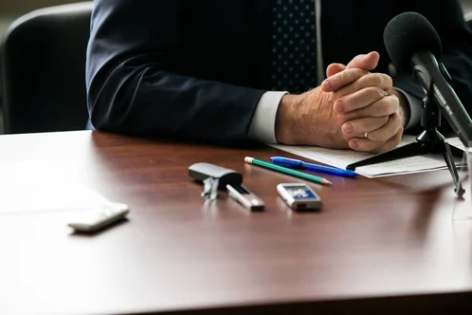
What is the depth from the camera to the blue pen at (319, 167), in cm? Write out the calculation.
Edges: (270, 159), (358, 175)
Physical size parallel to the image plane ~ 14.6 cm
Apparent size = sqrt((358 - 270)**2 + (175 - 159)**2) = 89 px
Focal length ~ 1630 px
Distance from the camera = focal length * physical size / apparent size = 1630 * 14.6 / 89 = 267.4 cm
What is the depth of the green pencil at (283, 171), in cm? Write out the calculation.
Edges: (244, 158), (331, 184)
Physical size parallel to the image plane ~ 14.6 cm
Apparent size = sqrt((331 - 244)**2 + (184 - 158)**2) = 91 px
Distance from the camera = focal length * physical size / apparent size = 1630 * 14.6 / 91 = 261.5 cm
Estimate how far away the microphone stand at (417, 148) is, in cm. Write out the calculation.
Edges: (346, 167), (431, 83)
Physical size parallel to the image plane ~ 19.5 cm
Apparent size = sqrt((431 - 346)**2 + (167 - 83)**2) = 120 px
Distance from the camera = focal length * physical size / apparent size = 1630 * 19.5 / 120 = 264.9 cm
